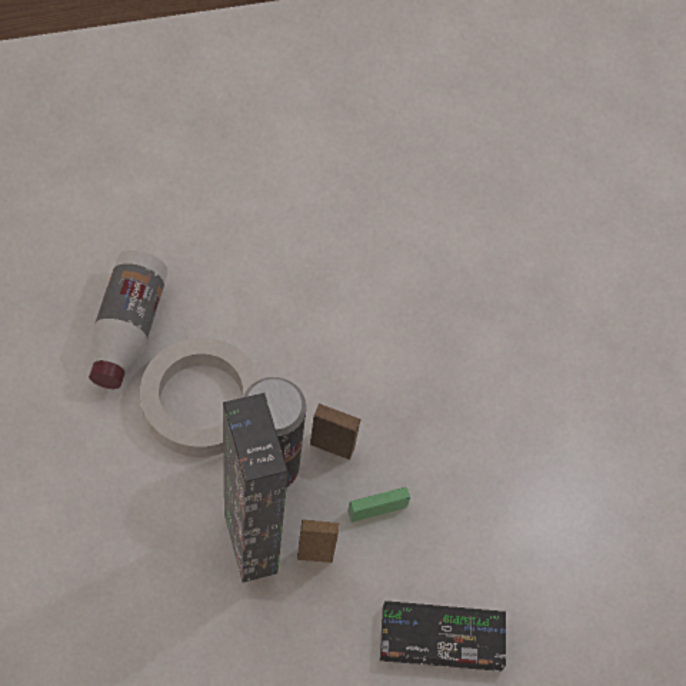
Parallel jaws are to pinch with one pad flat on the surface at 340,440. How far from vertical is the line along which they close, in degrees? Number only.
90
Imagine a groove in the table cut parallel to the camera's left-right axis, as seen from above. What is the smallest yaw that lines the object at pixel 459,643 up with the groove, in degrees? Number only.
4
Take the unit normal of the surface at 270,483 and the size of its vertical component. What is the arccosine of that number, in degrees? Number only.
90
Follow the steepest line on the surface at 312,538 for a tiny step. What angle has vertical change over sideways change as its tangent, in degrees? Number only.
89
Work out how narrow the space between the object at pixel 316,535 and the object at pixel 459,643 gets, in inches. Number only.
2.3
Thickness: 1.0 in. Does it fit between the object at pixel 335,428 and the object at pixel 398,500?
Yes.
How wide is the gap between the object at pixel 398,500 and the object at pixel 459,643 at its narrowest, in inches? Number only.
3.2
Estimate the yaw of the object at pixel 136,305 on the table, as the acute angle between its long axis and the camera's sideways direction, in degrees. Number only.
79
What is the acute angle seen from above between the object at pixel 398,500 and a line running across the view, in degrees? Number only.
17
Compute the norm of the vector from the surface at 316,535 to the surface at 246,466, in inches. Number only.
7.0
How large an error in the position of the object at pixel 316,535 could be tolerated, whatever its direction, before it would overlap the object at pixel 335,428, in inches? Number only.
3.5
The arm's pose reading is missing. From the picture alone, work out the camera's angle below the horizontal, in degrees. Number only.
62
